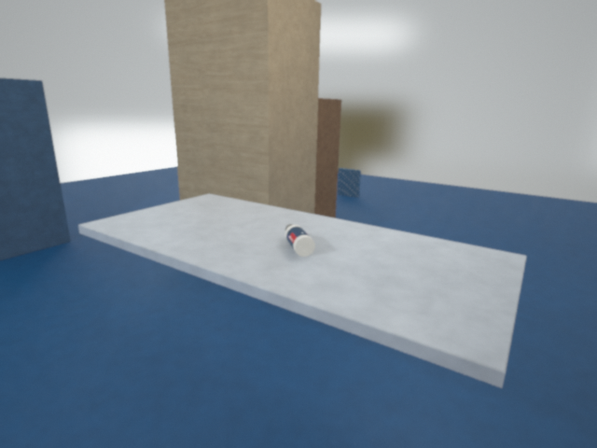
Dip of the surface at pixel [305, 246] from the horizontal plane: 90 degrees
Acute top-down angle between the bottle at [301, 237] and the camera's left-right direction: 74 degrees
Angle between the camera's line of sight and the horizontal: 18 degrees
